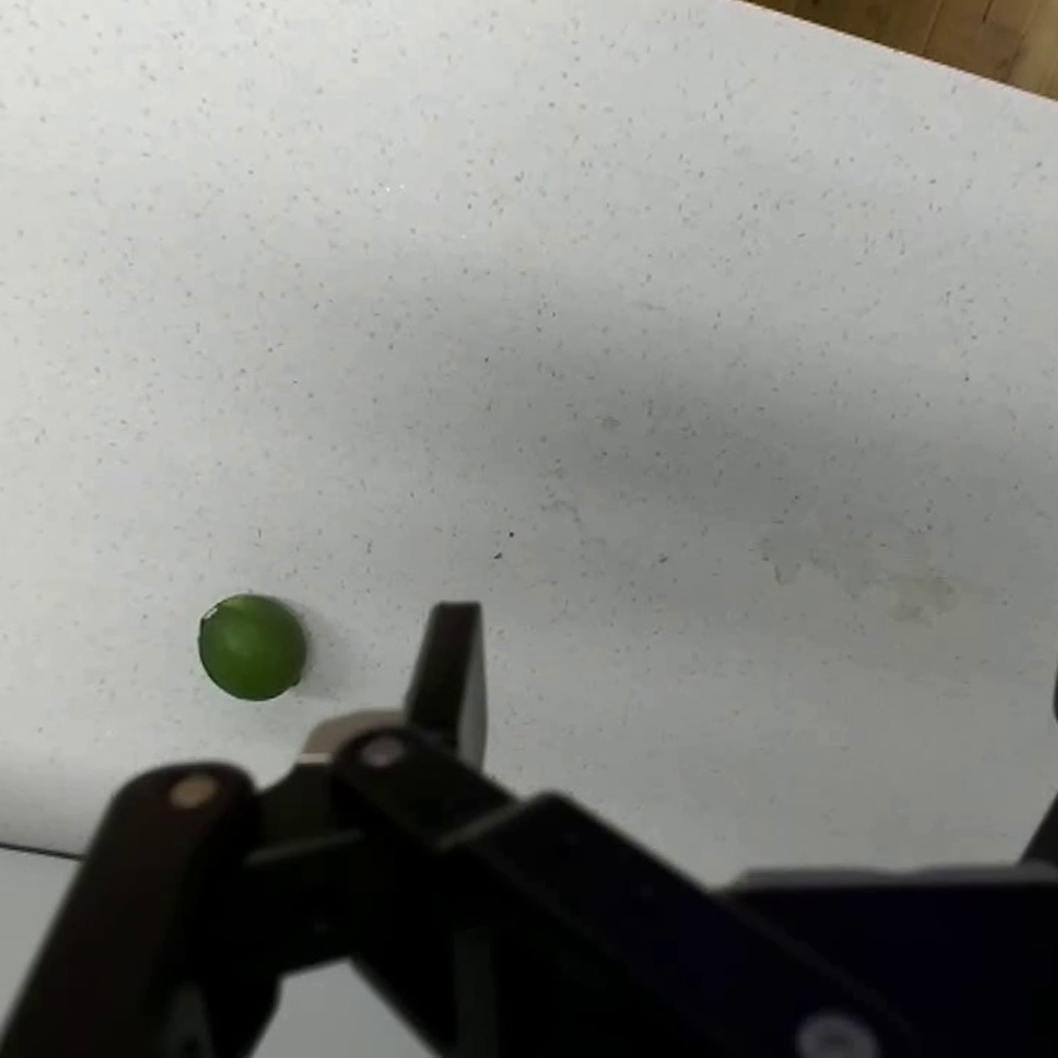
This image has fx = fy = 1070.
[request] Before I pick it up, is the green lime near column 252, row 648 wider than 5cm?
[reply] Yes.
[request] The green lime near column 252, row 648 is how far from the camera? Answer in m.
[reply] About 0.626m from the camera.
